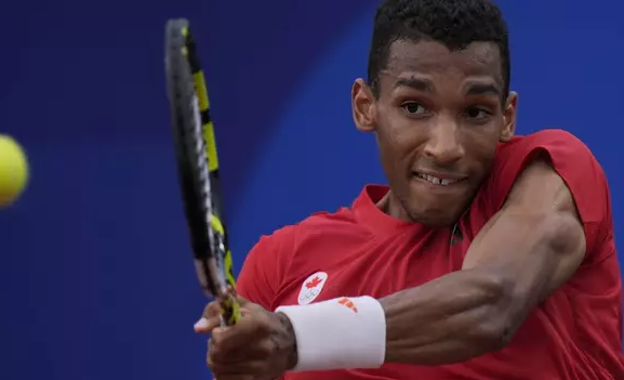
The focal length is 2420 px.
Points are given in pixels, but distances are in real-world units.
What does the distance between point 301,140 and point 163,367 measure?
2.92 ft

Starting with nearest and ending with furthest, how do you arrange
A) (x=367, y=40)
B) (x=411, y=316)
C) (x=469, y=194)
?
1. (x=411, y=316)
2. (x=469, y=194)
3. (x=367, y=40)

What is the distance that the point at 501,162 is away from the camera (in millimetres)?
4853

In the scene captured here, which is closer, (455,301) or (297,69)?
(455,301)

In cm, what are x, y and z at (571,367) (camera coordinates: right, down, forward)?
(50, 34, 466)

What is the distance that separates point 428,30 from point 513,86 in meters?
2.61

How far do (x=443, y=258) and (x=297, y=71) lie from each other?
3029mm

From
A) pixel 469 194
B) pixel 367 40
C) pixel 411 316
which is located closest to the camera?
pixel 411 316

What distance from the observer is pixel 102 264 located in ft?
26.5

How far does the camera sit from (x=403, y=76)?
4.82 meters

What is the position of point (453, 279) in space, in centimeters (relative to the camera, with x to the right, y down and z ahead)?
(24, 15, 410)

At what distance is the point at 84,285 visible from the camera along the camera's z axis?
317 inches

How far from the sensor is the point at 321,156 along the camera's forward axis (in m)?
7.75

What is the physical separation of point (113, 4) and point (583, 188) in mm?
3785

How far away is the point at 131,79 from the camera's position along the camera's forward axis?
319 inches

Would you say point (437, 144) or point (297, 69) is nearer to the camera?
point (437, 144)

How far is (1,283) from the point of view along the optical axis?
26.5ft

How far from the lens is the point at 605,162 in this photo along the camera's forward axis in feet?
23.6

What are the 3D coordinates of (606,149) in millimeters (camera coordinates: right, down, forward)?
(879, -120, 7210)

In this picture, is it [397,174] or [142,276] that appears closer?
[397,174]

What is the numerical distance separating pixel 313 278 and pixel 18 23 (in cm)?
315

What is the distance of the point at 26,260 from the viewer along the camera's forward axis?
8084mm

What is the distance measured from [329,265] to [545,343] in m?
0.75
